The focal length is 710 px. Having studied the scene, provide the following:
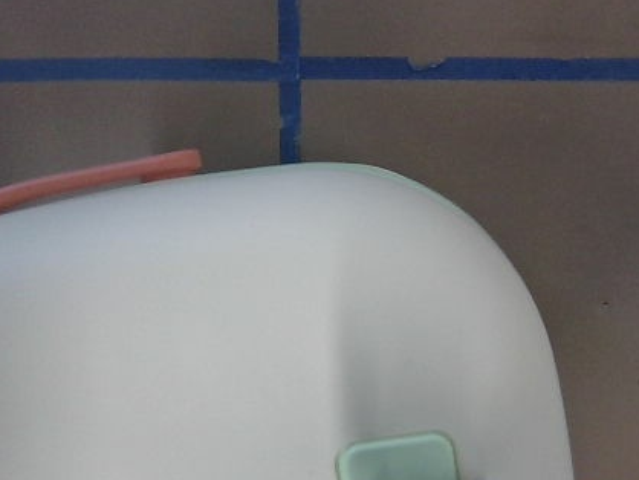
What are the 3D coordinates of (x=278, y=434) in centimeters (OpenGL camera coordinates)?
(-0.9, -4.5, -16.2)

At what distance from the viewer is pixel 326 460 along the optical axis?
0.161 metres

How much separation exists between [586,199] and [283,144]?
14.4 centimetres

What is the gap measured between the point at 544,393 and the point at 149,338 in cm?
9.6

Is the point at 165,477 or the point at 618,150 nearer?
the point at 165,477

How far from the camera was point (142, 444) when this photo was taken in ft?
0.547

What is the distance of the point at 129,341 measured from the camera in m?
0.166

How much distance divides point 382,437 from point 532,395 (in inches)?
1.52

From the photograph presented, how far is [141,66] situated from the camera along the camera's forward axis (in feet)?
1.103

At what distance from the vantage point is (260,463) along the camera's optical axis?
0.163 meters

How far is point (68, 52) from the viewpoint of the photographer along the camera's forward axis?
1.115 ft

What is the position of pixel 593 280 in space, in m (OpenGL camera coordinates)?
(0.131, -0.019, -0.326)

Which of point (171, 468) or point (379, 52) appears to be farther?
point (379, 52)

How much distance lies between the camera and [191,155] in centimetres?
20.7

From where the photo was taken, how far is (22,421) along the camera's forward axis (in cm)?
17.0

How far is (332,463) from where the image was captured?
6.35 inches

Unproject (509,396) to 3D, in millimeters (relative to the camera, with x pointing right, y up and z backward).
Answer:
(45, -37, -163)

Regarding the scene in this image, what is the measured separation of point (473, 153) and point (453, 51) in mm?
47

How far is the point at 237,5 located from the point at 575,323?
0.708 feet

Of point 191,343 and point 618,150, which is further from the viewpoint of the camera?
point 618,150

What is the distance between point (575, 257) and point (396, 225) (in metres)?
0.191
